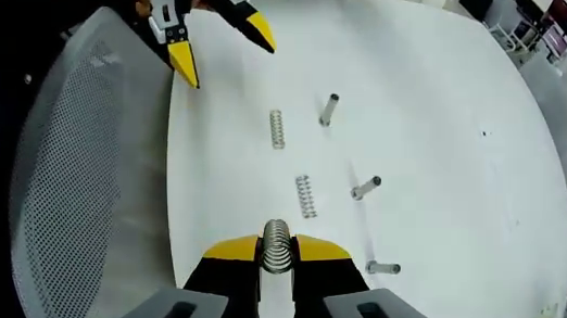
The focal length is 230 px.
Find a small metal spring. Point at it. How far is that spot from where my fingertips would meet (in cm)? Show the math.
Where the fingertips would meet: pixel (276, 239), depth ≈ 12.5 cm
Small metal spring: pixel (306, 201), depth ≈ 26.4 cm
Ahead = object depth − fingertip depth = 26.4 − 12.5 = 13.9 cm
Right of the fingertips ≈ 4.0 cm
Down from the fingertips ≈ 1.8 cm
Distance = √(ahead² + right² + down²) = √(13.9² + 4.0² + 1.8²) = 14.6 cm
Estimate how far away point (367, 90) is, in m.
0.353
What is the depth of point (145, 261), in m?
0.220
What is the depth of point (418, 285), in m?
0.204
